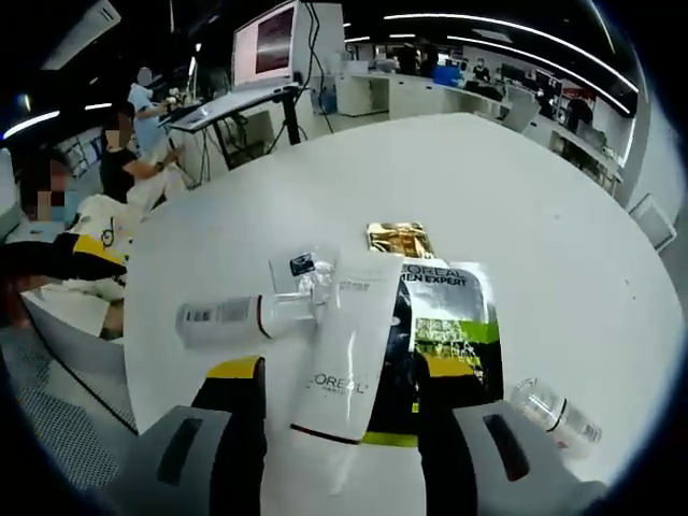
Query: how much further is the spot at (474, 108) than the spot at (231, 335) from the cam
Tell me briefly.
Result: The spot at (474, 108) is farther from the camera than the spot at (231, 335) by 65.9 in.
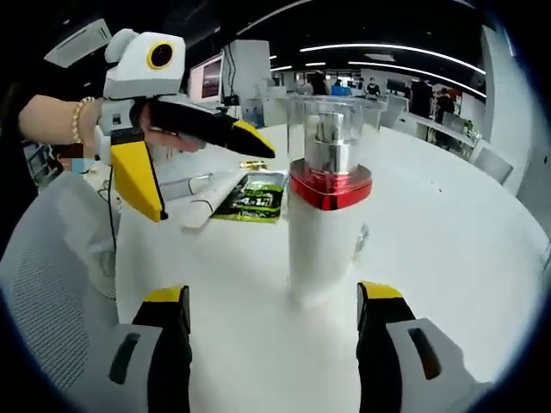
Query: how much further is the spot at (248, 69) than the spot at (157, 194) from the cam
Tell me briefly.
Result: The spot at (248, 69) is farther from the camera than the spot at (157, 194) by 133.4 in.
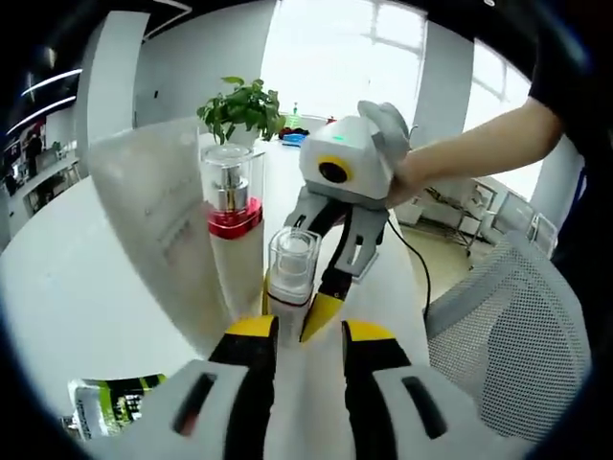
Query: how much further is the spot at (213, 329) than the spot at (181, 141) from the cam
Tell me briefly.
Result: The spot at (213, 329) is farther from the camera than the spot at (181, 141) by 1.6 in.
